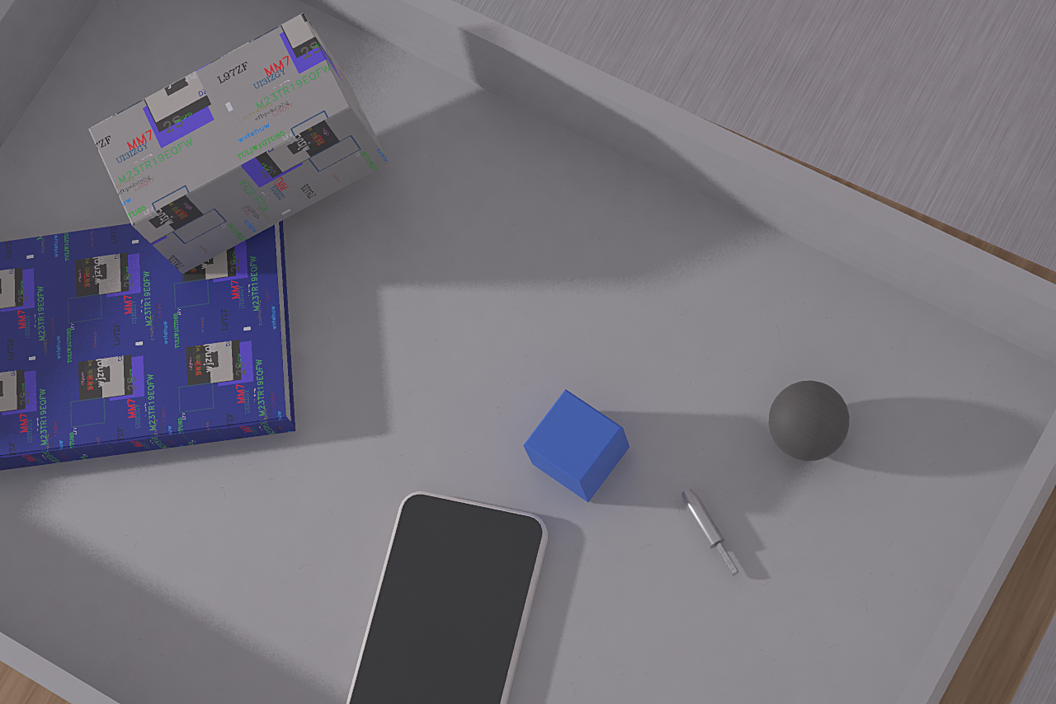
the camera and the ball at column 808, row 420 more than 46 cm apart? (Y/N)
Y
the camera and the surface at column 417, row 318 more than 89 cm apart? (Y/N)
Y
the camera and the block at column 577, row 445 more than 60 cm apart? (Y/N)
Y
the camera and the plug at column 707, row 527 more than 70 cm apart? (Y/N)
Y
the camera and the surface at column 63, row 517 more than 220 cm apart? (Y/N)
N
